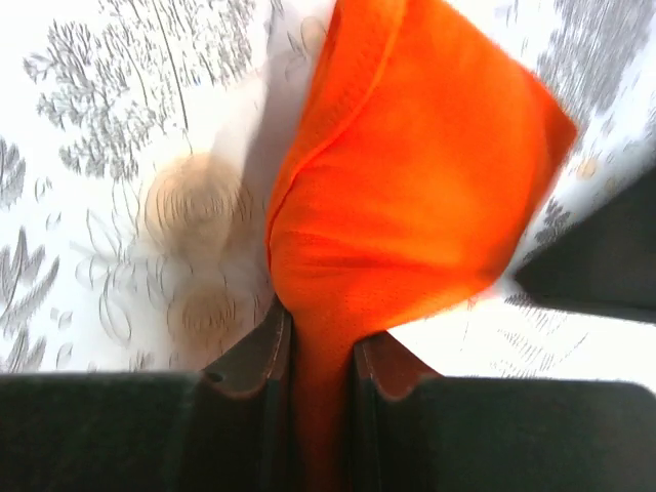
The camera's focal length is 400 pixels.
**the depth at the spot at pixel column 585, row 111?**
22 centimeters.

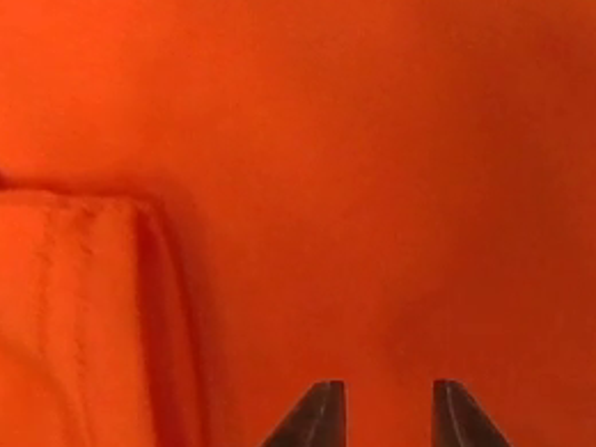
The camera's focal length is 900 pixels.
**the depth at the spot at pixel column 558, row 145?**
16 centimeters.

